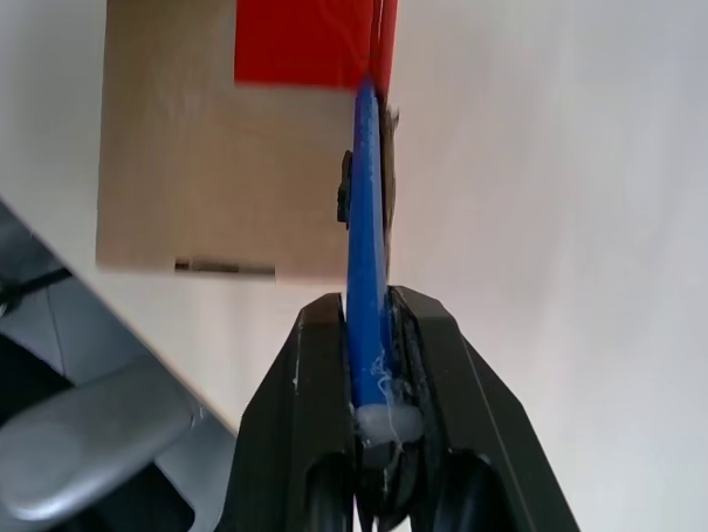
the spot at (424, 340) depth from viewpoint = 7 cm
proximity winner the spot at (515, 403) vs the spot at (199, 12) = The spot at (515, 403)
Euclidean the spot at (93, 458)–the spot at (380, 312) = 36 cm
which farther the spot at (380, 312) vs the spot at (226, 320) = The spot at (226, 320)
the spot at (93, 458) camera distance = 34 cm
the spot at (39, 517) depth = 31 cm
